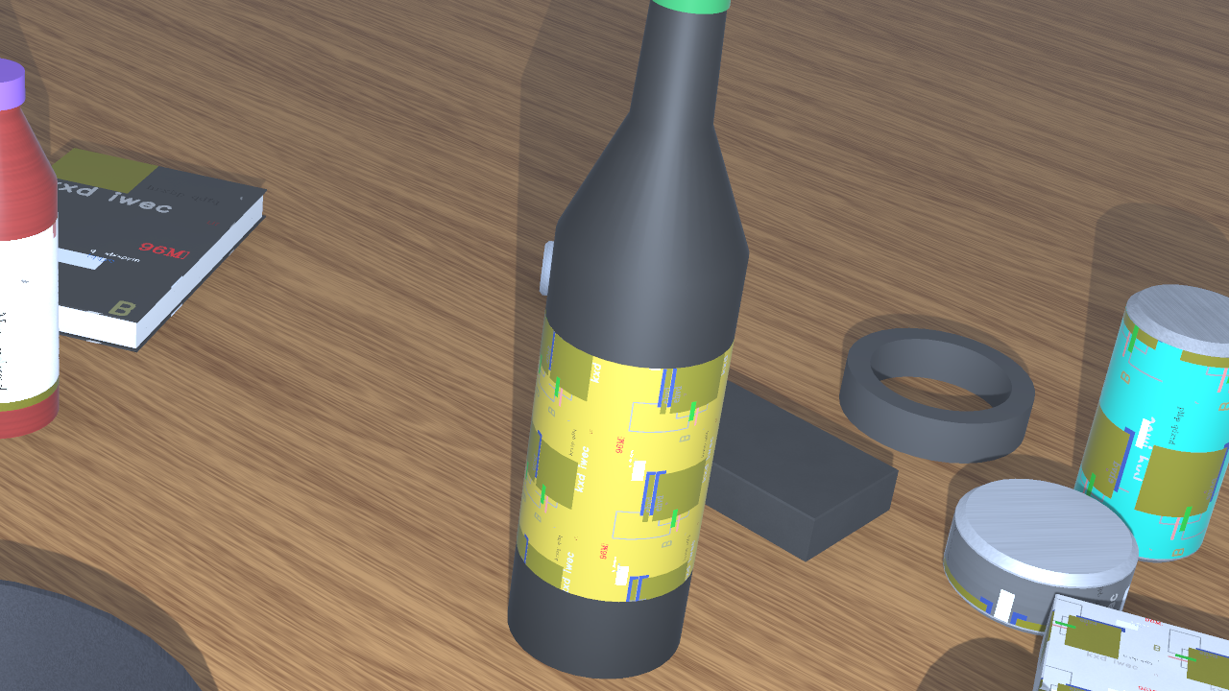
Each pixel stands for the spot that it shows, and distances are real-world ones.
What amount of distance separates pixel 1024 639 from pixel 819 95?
651 millimetres

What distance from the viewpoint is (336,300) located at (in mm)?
1082

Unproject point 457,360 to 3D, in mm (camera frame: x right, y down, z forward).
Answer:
(-83, 8, 1042)

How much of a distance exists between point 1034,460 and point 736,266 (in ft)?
1.108

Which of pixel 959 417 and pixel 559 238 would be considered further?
pixel 959 417

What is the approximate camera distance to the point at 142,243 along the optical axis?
1073mm

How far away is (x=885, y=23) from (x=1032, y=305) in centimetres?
49.4

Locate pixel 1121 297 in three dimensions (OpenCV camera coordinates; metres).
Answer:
(0.312, -0.029, 1.215)

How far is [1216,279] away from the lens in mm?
1257

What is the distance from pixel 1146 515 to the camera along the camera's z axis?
939 millimetres

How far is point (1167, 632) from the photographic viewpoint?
2.796 ft

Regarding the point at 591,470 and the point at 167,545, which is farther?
the point at 167,545

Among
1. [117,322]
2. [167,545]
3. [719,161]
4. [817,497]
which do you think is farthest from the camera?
[117,322]

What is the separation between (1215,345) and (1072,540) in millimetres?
110

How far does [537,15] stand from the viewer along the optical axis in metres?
1.528

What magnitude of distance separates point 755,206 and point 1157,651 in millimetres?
498

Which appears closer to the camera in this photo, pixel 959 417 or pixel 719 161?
pixel 719 161

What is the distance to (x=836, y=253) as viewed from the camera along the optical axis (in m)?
1.218

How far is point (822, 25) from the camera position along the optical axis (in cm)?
159.5

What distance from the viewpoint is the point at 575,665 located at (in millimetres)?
820

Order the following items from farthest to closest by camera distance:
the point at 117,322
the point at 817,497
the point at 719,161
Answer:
1. the point at 117,322
2. the point at 817,497
3. the point at 719,161

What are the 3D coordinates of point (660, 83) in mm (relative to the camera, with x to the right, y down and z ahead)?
(17, -96, 722)

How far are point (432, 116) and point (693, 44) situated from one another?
0.632m
